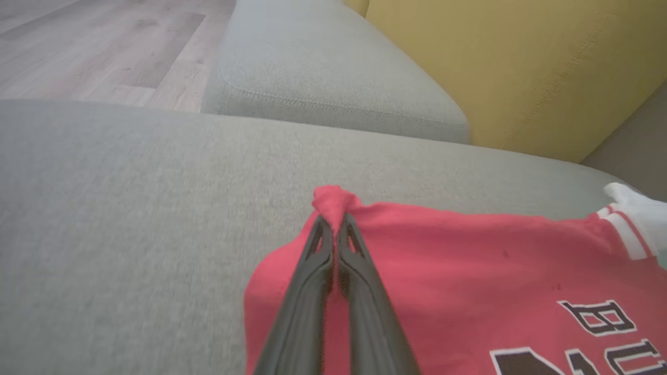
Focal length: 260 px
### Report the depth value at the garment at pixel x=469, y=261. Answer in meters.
Approximately 0.157 meters.

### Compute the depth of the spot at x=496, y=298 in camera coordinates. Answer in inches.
Maybe 6.3 inches.

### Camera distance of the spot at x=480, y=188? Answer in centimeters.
It's roughly 27.6 centimeters from the lens.

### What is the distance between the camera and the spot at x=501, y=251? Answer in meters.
Estimated at 0.165 meters.

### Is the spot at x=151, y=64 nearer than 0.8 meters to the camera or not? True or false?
false

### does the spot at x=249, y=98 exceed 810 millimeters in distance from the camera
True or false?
false

